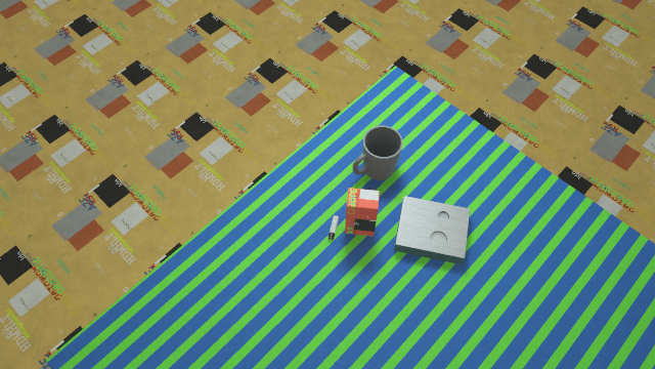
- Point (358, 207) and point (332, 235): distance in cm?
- 10.4 cm
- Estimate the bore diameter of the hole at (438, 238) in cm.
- 2.9 cm
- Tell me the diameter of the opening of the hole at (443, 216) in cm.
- 2.0 cm
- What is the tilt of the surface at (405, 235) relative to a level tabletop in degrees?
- 0 deg
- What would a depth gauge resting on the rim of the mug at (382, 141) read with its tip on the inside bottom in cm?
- 8.0 cm
